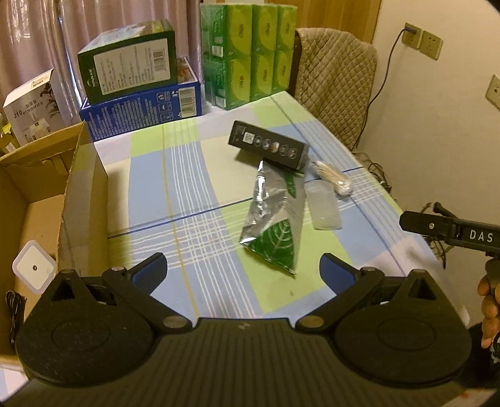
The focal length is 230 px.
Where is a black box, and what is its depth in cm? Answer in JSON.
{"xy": [277, 147], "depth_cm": 36.5}
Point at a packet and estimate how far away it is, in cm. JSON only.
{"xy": [271, 231], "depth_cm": 29.3}
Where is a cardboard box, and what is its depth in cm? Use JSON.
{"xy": [129, 59], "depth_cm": 35.9}
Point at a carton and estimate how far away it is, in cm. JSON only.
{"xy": [264, 27], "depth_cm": 44.3}
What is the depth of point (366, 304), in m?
0.071
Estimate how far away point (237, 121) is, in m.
0.382
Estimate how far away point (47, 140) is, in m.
0.267
